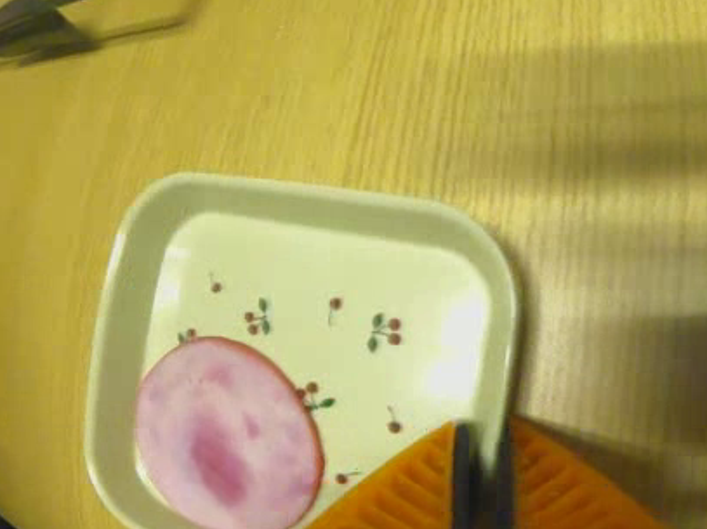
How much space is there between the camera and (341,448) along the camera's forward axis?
0.159m

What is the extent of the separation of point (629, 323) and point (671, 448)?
4.0 cm

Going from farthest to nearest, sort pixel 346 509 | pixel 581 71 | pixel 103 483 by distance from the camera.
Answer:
pixel 103 483
pixel 581 71
pixel 346 509

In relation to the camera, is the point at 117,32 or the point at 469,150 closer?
the point at 469,150

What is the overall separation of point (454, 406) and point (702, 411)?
67mm

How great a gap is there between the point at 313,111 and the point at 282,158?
0.022m

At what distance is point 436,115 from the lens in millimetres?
167

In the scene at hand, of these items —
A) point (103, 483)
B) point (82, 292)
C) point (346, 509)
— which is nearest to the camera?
point (346, 509)

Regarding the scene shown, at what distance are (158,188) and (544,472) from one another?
159 millimetres

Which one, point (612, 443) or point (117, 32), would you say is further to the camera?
point (117, 32)

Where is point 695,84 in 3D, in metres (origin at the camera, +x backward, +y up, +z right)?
(-0.132, 0.059, 0.098)

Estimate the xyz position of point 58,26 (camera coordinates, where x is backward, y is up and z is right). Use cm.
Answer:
(-25.1, 13.8, -17.3)

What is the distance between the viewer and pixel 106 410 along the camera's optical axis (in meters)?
0.190

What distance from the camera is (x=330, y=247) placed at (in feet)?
0.565

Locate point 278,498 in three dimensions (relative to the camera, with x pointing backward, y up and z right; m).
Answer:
(-0.161, -0.083, -0.027)

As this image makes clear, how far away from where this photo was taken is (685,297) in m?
0.125

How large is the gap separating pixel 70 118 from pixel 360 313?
21.2 cm

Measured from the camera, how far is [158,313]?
0.653 ft

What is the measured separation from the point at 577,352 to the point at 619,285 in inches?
0.91

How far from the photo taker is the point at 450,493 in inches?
4.36

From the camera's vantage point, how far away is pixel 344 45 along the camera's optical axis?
19.0cm

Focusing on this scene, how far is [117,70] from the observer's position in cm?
25.6

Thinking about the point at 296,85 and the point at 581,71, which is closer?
the point at 581,71
